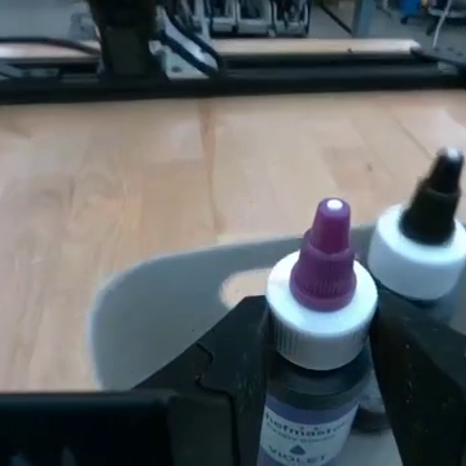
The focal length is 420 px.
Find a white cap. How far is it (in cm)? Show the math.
Position in the image: (319, 337)
Edge pixels: (270, 305), (371, 321)
Apparent size = √((371 − 270)² + (321 − 305)²) = 102 px
Physical size ≈ 2.3 cm
Distance = focal length × physical size ÷ apparent size = 420 × 2.3 ÷ 102 = 9.5 cm
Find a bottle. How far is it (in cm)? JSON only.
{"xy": [321, 291], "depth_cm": 9.0}
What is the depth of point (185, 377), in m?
0.06
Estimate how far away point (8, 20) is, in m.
3.13
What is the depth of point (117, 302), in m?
0.15
